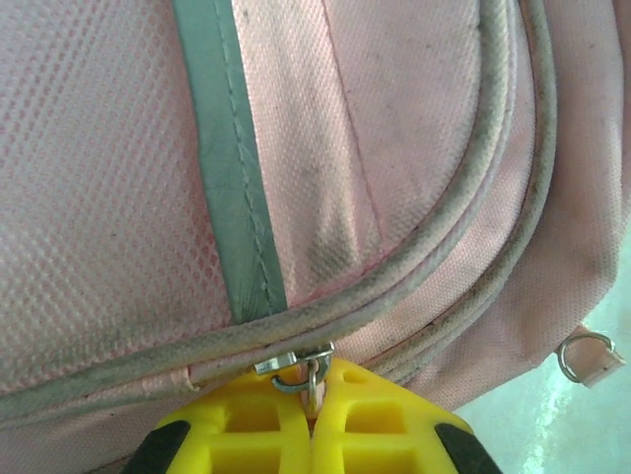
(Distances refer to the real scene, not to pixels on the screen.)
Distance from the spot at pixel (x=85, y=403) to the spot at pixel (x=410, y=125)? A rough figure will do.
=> 9 cm
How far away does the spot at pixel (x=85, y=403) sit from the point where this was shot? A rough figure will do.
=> 8 cm
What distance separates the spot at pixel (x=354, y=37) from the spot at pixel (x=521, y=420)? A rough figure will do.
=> 13 cm
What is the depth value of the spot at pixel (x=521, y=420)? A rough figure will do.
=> 13 cm
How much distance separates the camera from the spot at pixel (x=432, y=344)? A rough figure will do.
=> 9 cm
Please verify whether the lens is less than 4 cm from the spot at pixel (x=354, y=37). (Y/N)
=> N
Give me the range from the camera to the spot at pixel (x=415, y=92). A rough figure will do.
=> 9 cm
